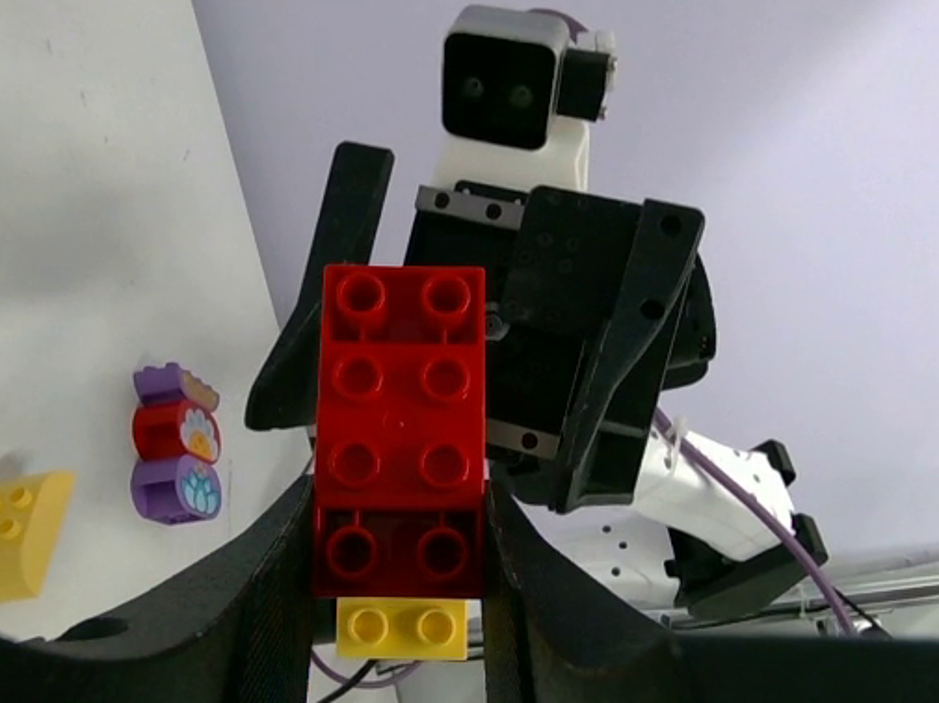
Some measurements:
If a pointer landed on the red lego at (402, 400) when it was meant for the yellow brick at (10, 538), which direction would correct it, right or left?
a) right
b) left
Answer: b
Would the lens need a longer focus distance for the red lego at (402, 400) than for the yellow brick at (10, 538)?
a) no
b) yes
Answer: a
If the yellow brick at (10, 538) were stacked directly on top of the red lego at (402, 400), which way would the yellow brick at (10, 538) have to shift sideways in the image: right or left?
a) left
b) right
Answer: b
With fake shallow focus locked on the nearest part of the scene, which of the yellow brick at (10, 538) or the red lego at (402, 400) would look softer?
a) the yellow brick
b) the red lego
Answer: a
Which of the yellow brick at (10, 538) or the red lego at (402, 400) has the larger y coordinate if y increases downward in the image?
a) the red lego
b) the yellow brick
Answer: b
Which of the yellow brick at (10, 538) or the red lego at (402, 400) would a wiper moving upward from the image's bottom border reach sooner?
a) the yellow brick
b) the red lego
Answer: a
